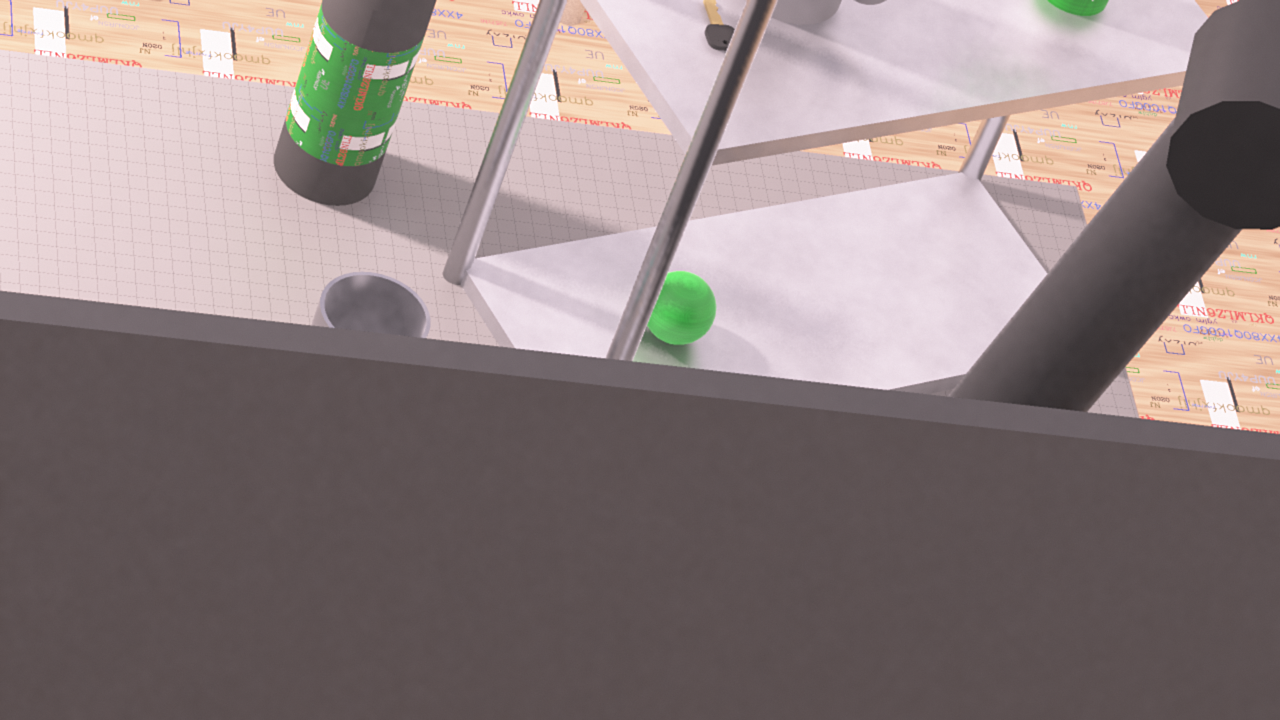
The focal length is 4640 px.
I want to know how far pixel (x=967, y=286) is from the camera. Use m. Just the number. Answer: 3.44
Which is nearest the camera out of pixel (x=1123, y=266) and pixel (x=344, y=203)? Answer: pixel (x=1123, y=266)
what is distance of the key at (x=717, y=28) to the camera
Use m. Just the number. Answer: 3.09
